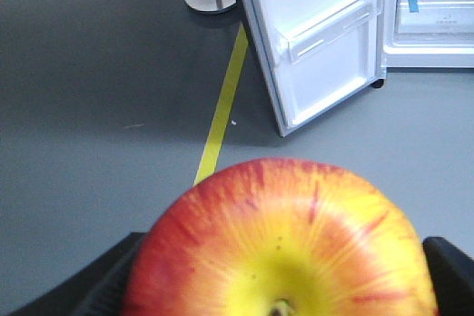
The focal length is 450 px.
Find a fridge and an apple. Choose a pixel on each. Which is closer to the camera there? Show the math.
Fridge: at (336, 17), depth ≈ 106.7 cm
Apple: at (281, 276), depth ≈ 9.4 cm
Compare the depths: 9.4 < 106.7
Closer: apple
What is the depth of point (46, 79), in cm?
175.6
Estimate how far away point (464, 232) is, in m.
1.179
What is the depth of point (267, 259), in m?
0.094
